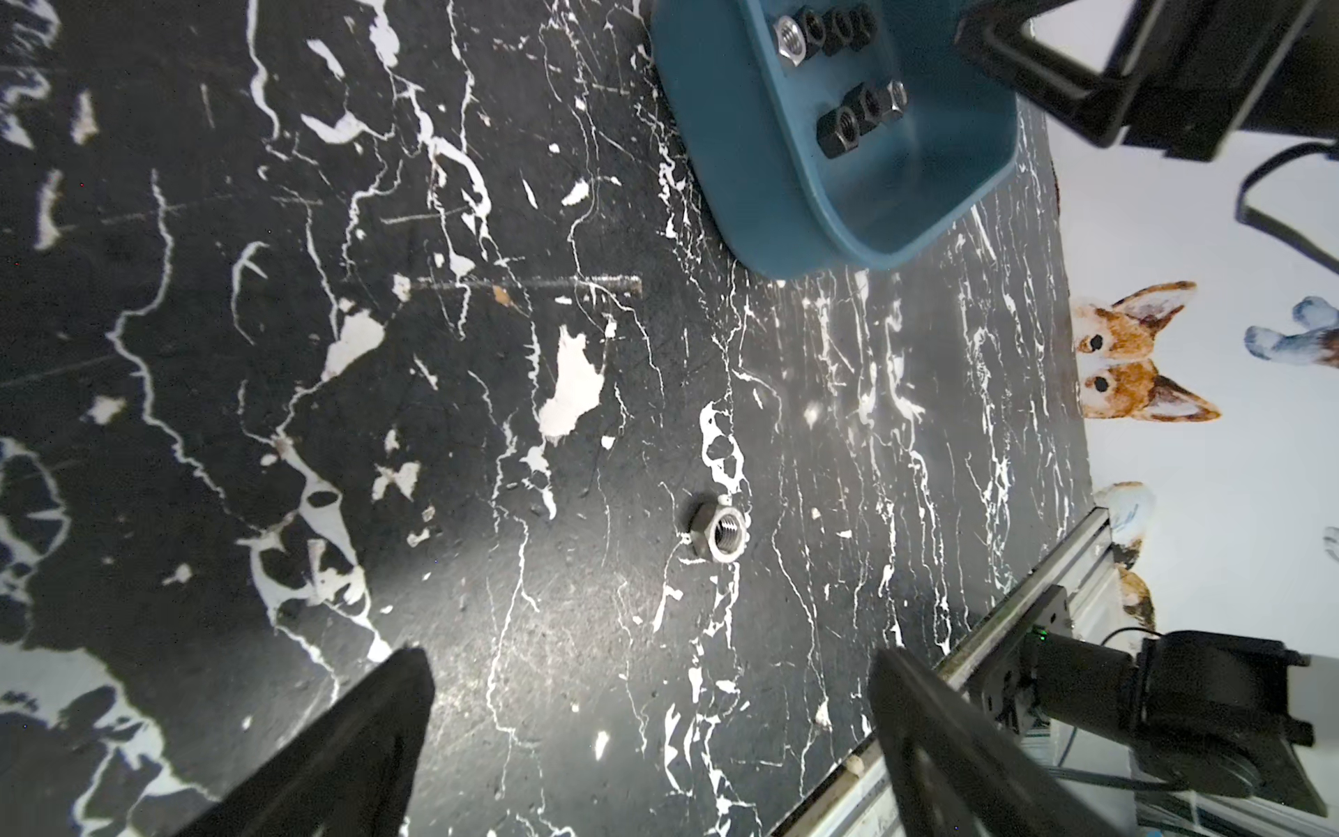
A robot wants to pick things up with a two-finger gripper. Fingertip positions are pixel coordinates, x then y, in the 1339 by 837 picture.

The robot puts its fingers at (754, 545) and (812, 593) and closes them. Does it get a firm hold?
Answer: No

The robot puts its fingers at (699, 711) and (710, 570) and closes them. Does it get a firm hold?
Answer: No

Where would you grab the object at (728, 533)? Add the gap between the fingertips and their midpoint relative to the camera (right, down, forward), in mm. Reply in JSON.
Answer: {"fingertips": [[702, 584], [720, 479]], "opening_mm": 45, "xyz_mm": [26, 52, 215]}

